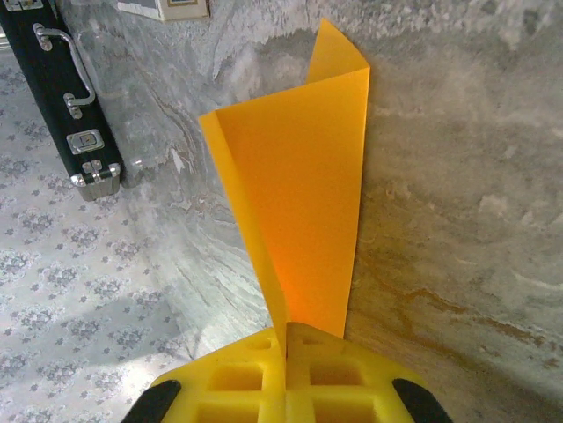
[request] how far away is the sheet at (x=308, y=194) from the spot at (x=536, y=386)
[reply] 6.6 cm
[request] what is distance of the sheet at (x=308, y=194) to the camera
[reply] 9.4 cm
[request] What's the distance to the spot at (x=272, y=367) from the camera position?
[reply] 6.8 cm
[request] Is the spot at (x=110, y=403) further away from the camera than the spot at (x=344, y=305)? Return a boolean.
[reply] True
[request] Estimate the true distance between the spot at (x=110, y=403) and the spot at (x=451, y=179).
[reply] 81.8 cm
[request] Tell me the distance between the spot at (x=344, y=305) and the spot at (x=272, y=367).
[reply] 5.6 cm
